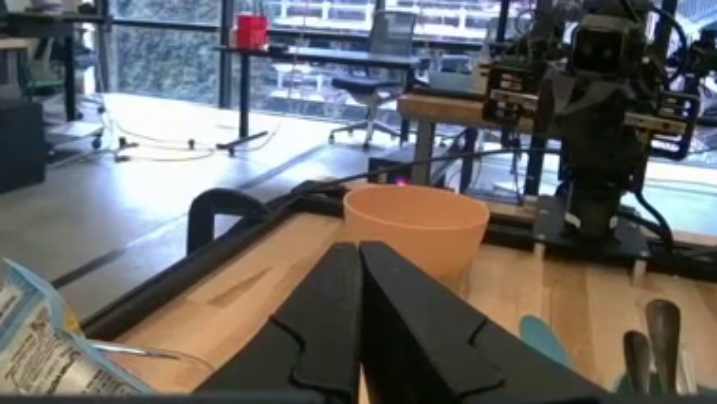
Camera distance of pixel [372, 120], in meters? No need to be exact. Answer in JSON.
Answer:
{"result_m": 4.84}
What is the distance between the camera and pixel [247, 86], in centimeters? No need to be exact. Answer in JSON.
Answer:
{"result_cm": 502}
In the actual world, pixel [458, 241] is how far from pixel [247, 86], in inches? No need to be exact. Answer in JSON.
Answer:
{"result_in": 183}
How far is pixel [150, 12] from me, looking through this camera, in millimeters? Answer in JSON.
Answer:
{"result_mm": 5361}
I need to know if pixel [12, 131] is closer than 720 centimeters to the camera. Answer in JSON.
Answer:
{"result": true}
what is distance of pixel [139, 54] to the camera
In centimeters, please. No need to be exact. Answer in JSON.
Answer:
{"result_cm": 550}
